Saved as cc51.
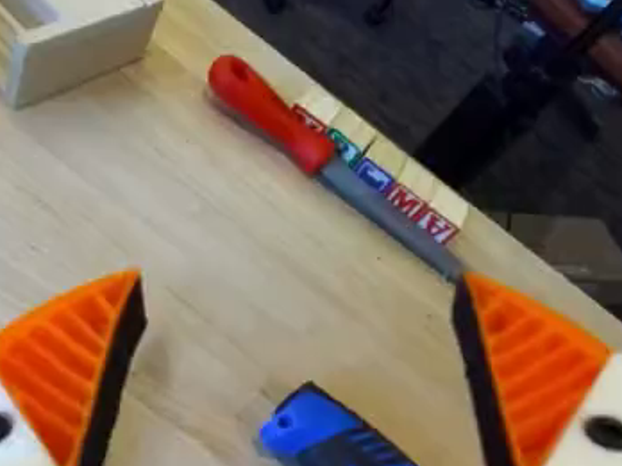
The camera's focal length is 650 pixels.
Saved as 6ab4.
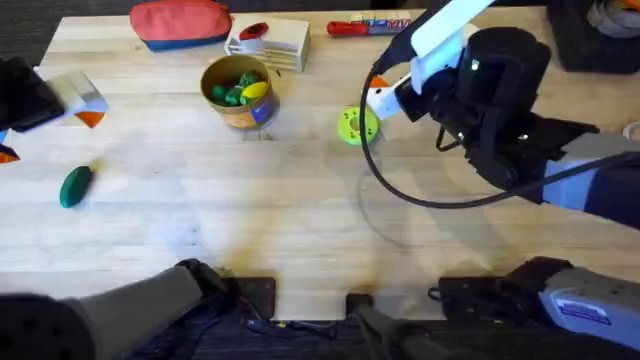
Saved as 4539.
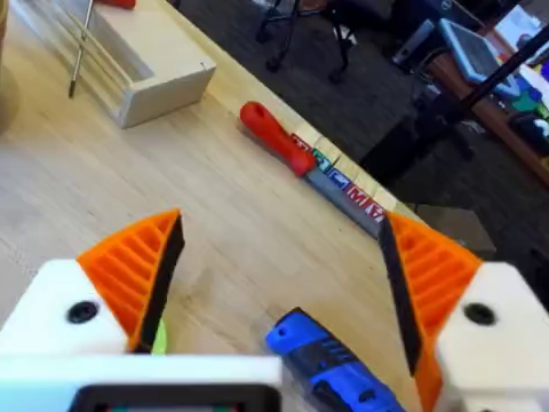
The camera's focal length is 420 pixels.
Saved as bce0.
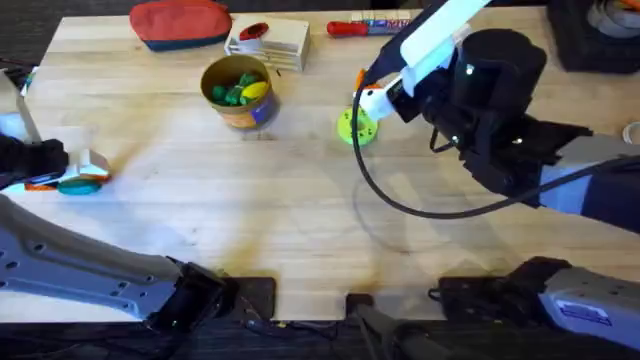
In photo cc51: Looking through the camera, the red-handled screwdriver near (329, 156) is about 474 millimeters away.
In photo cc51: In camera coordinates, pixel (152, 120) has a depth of 439 millimeters.
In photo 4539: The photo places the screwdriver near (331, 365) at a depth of 340 millimeters.
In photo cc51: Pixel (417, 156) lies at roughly 1638 millimeters from the camera.
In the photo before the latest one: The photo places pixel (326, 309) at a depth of 411 millimeters.
